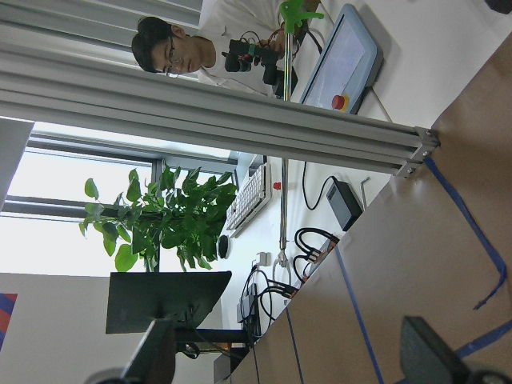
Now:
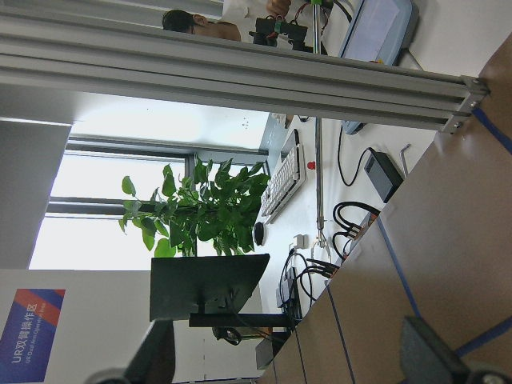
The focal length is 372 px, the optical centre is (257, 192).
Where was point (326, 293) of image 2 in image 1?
[285, 314]
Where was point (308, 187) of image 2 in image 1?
[273, 206]
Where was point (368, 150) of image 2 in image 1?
[331, 178]
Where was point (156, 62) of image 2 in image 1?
[128, 100]
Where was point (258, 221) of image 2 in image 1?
[222, 233]
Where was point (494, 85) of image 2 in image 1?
[444, 138]
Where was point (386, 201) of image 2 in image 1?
[344, 229]
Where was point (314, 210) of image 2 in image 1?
[278, 230]
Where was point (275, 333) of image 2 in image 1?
[234, 349]
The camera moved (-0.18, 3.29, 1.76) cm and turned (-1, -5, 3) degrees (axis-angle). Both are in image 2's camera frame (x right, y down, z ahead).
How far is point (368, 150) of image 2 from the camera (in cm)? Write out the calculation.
Same point in image 1: (331, 178)
Lens distortion: small
Without the rotation = (331, 178) rotated by (1, 5, -3) degrees = (364, 166)
Shift in y = 166 - 150 = 16 px
Pixels from centre = 166 - 192 = -26 px
Depth = (focal length · move down - pixels from centre · move ahead) / shift = (372 · 3.29 - (-26) · 1.76) / 16 = (1223.88 - (-45.76)) / 16 = 1269.64 / 16 = 79.4 cm
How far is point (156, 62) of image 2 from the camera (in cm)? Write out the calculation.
Same point in image 1: (128, 100)
Lens distortion: small
Without the rotation = (128, 100) rotated by (1, 5, -3) degrees = (158, 102)
Shift in y = 102 - 62 = 40 px
Pixels from centre = 102 - 192 = -90 px
Depth = (focal length · move down - pixels from centre · move ahead) / shift = (372 · 3.29 - (-90) · 1.76) / 40 = (1223.88 - (-158.4)) / 40 = 1382.28 / 40 = 34.6 cm
